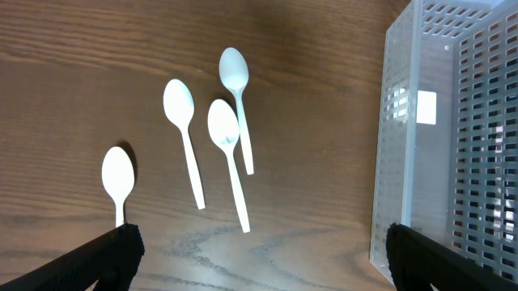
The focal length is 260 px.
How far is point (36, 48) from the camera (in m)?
0.332
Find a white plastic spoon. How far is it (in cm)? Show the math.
Position in the image: (117, 174)
Edges: (104, 186), (133, 186)
Size in the image = 133 - 104 = 29 px
True size ≈ 3.3 cm
Distance from the camera = focal length · true size / size in the image = 260 · 3.3 / 29 = 29.6 cm
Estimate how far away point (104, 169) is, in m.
0.318
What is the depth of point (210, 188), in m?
0.331
